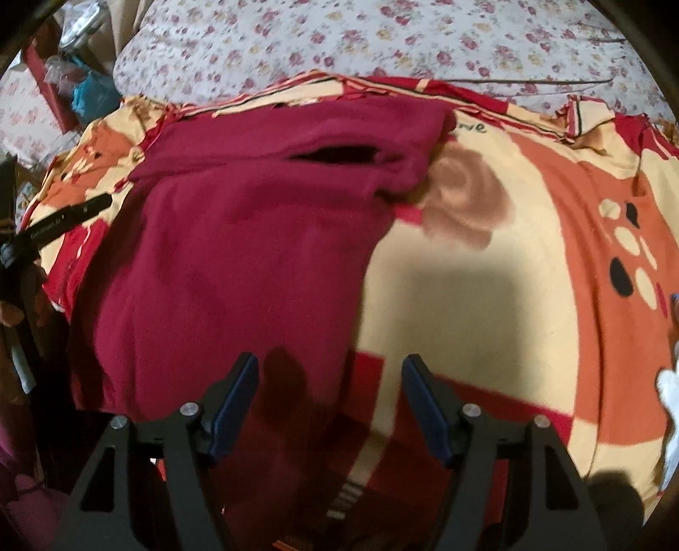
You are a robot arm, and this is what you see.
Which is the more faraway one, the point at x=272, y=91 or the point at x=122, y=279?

The point at x=272, y=91.

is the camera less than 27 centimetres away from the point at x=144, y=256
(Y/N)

Y.

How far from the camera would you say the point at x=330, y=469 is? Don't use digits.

Twelve centimetres.

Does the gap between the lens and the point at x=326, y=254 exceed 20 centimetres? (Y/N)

N.

